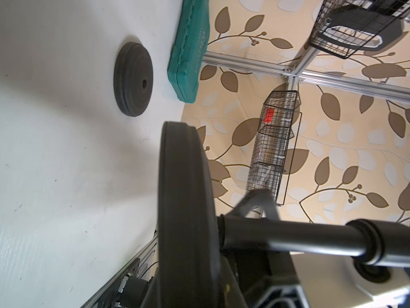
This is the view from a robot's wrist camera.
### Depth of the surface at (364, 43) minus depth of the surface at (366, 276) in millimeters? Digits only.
216

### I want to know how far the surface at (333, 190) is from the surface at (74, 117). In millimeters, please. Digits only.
869

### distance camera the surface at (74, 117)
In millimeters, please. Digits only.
216

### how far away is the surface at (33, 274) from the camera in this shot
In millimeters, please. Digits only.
197

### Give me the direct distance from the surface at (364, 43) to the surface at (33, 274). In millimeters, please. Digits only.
622

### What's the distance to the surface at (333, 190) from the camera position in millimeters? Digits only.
766

